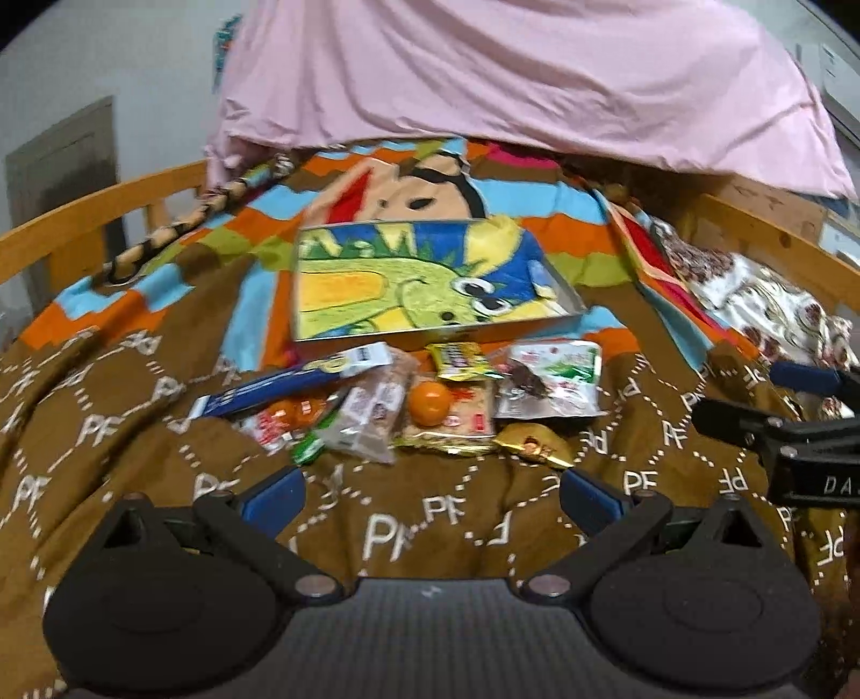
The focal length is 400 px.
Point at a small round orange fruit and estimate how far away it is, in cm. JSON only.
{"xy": [430, 404], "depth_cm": 30.1}
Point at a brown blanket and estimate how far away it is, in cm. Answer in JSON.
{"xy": [430, 533], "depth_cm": 23.9}
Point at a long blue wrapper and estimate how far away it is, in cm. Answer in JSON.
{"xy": [291, 385], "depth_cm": 30.4}
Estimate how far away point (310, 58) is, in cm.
74.3
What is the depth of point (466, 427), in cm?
31.7
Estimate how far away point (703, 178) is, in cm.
65.6
